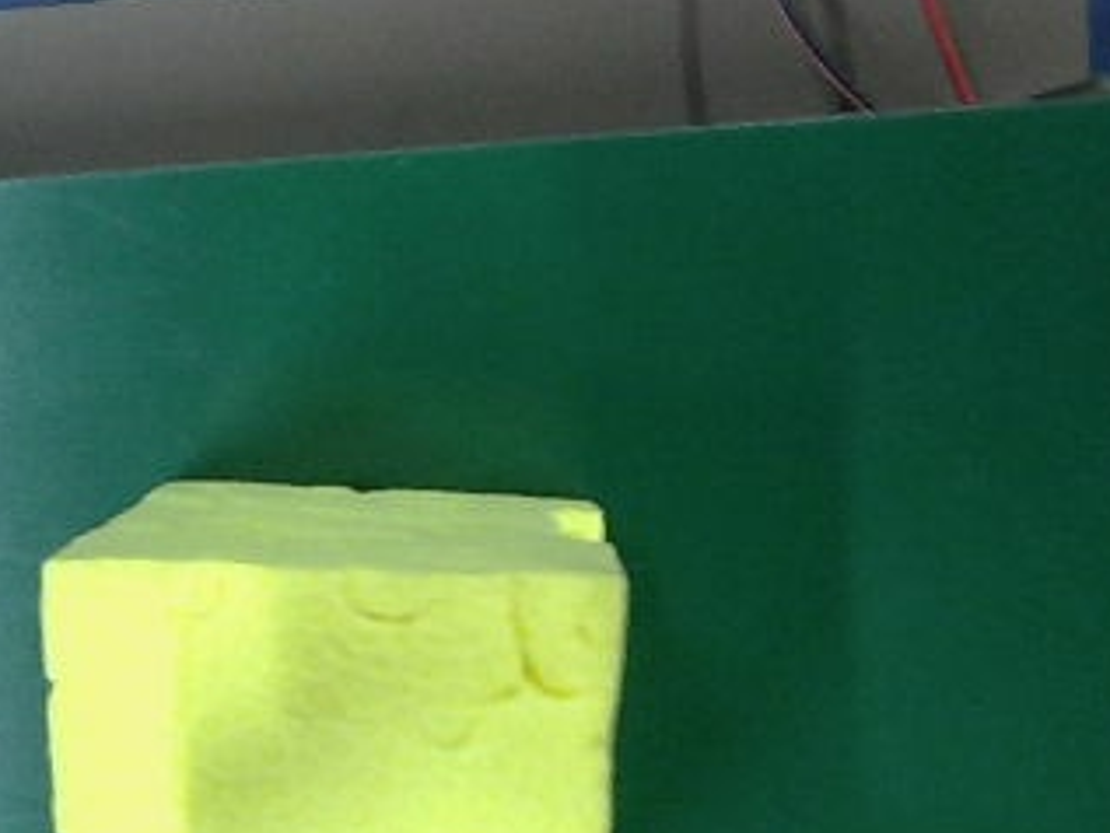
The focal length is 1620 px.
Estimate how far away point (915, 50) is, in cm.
27.6
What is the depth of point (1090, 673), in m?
0.216
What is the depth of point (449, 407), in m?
0.221
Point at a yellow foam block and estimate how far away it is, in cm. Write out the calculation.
Position in the image: (334, 817)
Opposite edges: (50, 806), (610, 827)
Apparent size = sqrt((610 - 50)^2 + (827 - 806)^2) = 560 px
Real size: about 6.3 cm
Distance = focal length * real size / apparent size = 1620 * 6.3 / 560 = 18.2 cm
